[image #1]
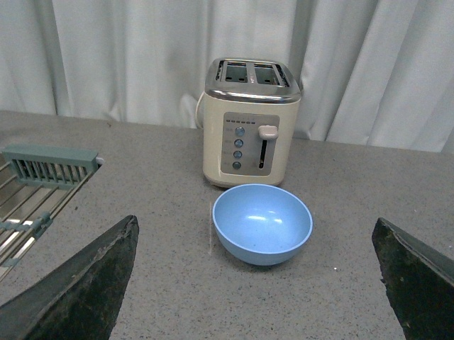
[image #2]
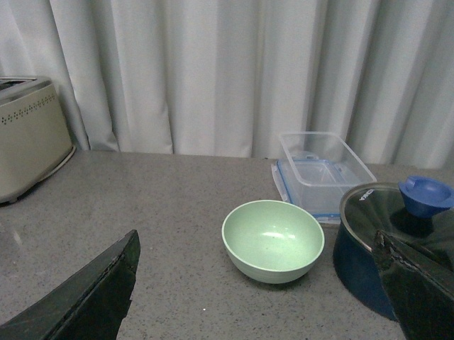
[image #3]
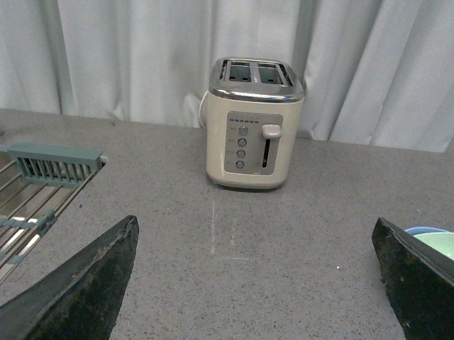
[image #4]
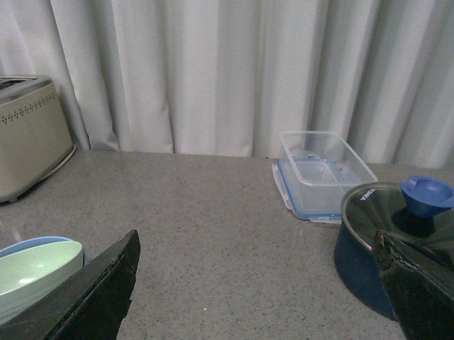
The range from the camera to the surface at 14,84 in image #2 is 58.2 cm.
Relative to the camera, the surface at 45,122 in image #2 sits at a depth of 59.0 cm.
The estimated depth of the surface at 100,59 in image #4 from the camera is 61.4 cm.
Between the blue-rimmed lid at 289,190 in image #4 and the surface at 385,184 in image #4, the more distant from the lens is the blue-rimmed lid at 289,190 in image #4.
